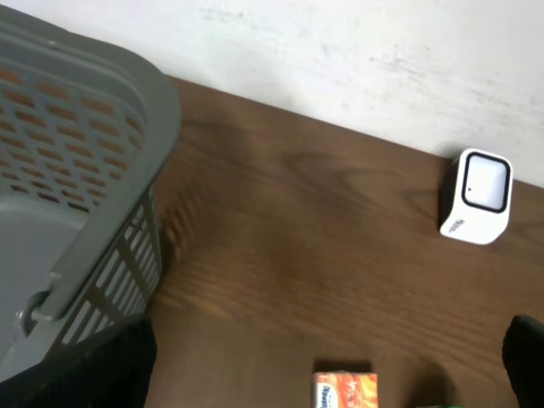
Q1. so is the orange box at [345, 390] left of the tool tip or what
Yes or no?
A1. no

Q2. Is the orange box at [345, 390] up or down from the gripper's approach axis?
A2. down

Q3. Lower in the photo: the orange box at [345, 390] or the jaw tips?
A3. the orange box at [345, 390]

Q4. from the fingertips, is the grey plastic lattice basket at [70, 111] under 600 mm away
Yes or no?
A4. yes

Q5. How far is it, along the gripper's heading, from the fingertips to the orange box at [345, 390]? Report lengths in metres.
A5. 0.202 m

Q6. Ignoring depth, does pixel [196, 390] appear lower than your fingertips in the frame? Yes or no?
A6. yes

